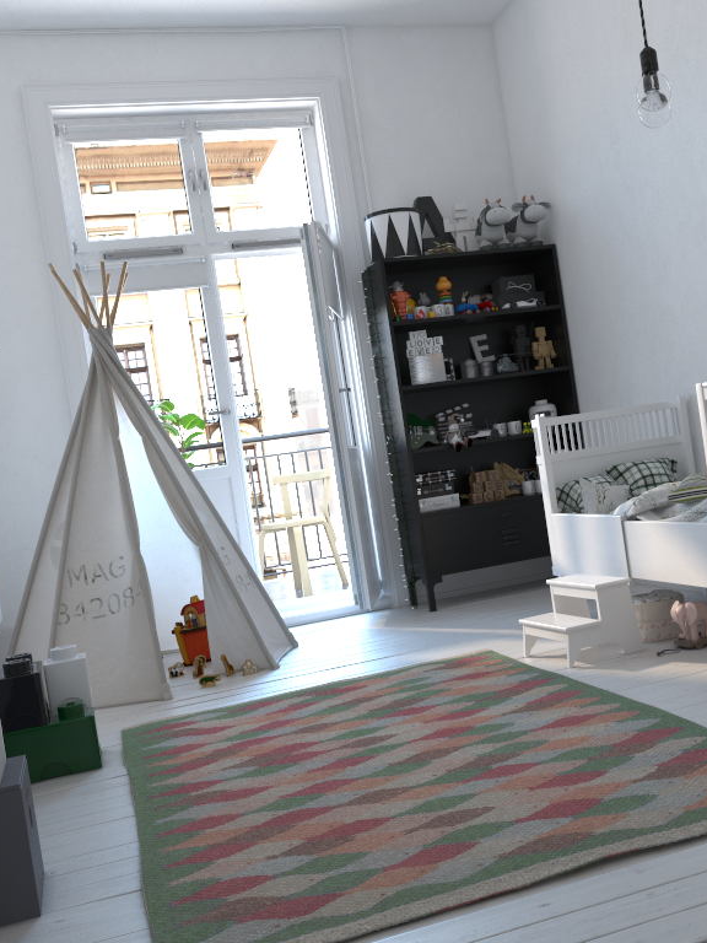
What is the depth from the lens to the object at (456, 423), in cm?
547.5
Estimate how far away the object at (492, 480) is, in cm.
549.6
